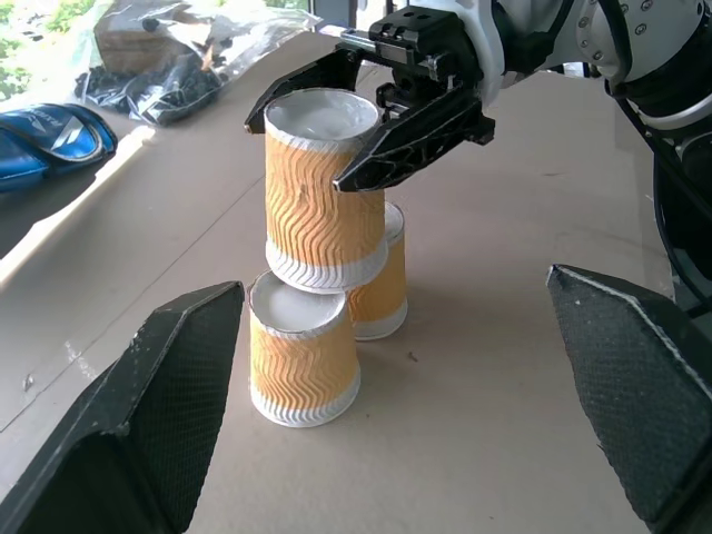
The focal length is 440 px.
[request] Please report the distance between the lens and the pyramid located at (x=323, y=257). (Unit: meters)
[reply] 0.217 meters
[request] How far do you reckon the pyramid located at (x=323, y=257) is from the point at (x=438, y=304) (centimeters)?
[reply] 14.9 centimeters
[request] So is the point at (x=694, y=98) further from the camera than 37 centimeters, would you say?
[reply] no
